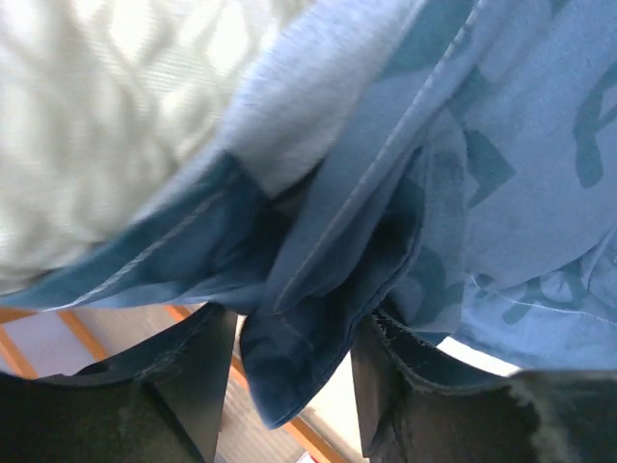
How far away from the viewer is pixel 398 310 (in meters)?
0.131

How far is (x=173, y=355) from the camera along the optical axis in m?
0.082

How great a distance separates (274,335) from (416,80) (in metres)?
0.083

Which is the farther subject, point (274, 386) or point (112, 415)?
point (274, 386)

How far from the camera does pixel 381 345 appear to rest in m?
0.089

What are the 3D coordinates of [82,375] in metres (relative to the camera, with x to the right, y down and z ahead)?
(-0.043, 0.026, 0.069)

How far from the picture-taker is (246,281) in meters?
0.106

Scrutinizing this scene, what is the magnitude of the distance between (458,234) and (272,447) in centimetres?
38.4

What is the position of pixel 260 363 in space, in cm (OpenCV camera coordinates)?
(-1.7, 4.1, 12.0)

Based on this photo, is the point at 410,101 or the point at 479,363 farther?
the point at 479,363

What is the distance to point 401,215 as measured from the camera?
0.106m

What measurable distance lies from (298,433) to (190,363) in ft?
1.018

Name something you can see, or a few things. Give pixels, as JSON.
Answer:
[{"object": "pillow", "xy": [97, 116]}]

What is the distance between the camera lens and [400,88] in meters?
0.076

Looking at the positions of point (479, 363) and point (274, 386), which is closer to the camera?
point (274, 386)

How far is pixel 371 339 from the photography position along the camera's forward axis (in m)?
0.097

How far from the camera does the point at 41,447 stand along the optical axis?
0.044 metres

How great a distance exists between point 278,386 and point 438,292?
0.200 feet
